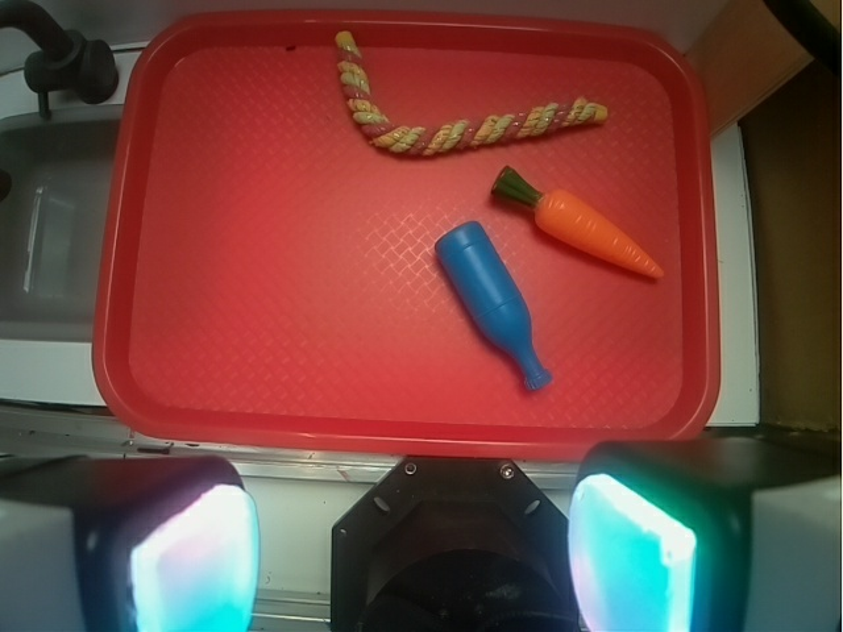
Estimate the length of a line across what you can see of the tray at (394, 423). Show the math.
Real span: about 41.4 cm
Edges: (109, 220), (715, 248)
Apparent span = sqrt((715 - 109)^2 + (248 - 220)^2) = 607 px
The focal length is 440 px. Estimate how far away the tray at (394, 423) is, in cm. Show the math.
Distance = focal length * real span / apparent span = 440 * 41.4 / 607 = 30.0 cm
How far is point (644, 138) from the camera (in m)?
0.301
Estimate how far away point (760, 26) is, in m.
0.226
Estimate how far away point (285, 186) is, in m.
0.301
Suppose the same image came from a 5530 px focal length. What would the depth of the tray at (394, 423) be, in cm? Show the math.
Distance = focal length * real span / apparent span = 5530 * 41.4 / 607 = 377.2 cm
